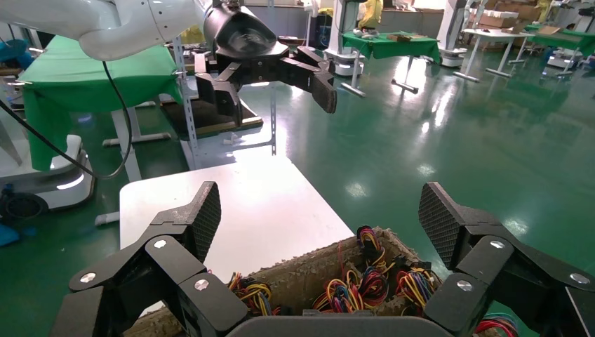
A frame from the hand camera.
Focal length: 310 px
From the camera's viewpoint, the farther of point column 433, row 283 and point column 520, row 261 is point column 433, row 283.
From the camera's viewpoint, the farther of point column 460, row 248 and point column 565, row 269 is point column 460, row 248.
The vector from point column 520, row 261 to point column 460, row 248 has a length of 0.8 in.
